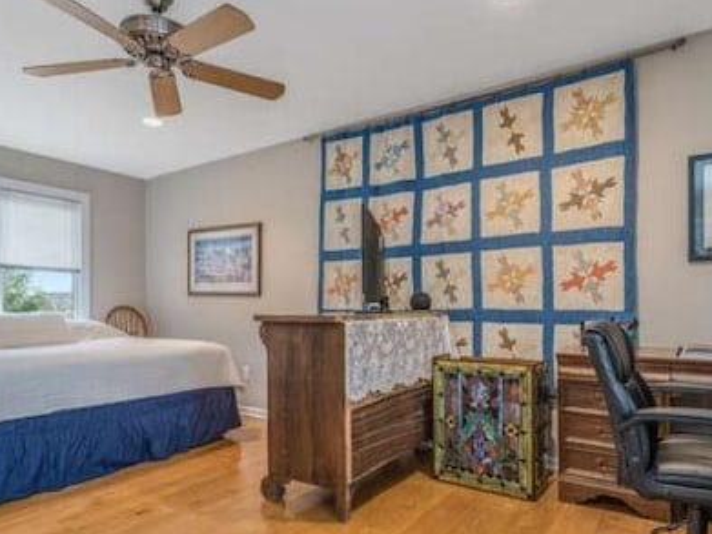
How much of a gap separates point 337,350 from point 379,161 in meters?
1.86

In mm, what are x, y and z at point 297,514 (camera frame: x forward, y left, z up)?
(2415, 293, -1250)

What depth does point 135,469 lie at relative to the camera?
10.3 feet

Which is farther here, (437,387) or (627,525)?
(437,387)

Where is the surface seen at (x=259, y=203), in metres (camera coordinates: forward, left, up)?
(4.64, 0.87, 0.56)

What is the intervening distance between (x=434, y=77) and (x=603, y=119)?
1.02 meters

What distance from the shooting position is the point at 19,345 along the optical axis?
12.0ft

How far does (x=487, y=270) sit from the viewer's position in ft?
10.8

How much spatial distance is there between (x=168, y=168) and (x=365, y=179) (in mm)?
2429

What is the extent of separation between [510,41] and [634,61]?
2.41ft

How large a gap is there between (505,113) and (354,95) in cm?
100

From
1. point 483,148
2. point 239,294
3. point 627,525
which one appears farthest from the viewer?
point 239,294

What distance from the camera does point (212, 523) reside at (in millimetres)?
2325

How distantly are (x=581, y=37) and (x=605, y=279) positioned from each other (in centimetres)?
130

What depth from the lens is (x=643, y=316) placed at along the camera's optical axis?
278 centimetres

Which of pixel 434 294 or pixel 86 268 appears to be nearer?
pixel 434 294

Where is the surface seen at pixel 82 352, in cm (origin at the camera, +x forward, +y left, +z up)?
(325, 178, -57)

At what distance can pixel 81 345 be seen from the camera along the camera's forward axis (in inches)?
149

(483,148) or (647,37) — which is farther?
(483,148)

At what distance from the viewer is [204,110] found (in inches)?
148

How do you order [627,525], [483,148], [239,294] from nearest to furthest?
[627,525]
[483,148]
[239,294]

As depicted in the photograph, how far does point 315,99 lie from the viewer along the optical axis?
354 cm

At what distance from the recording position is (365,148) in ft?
12.9
